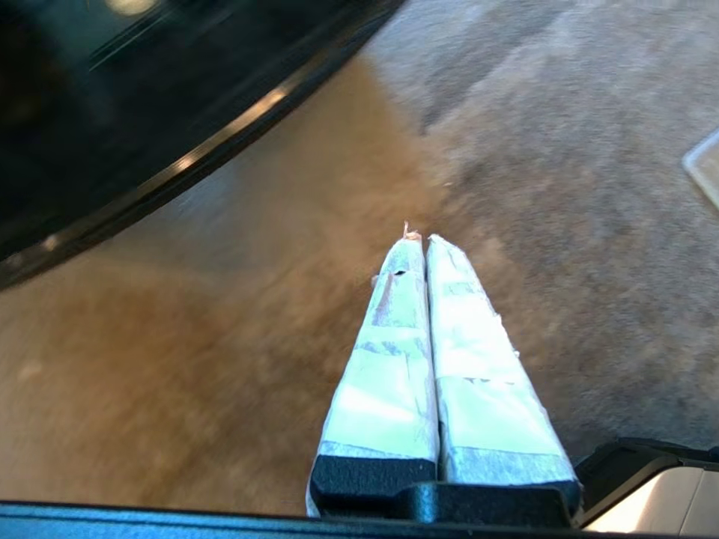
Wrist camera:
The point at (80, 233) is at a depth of 6.9 inches.
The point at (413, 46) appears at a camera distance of 25.4 inches.
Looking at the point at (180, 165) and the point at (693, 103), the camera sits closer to the point at (180, 165).
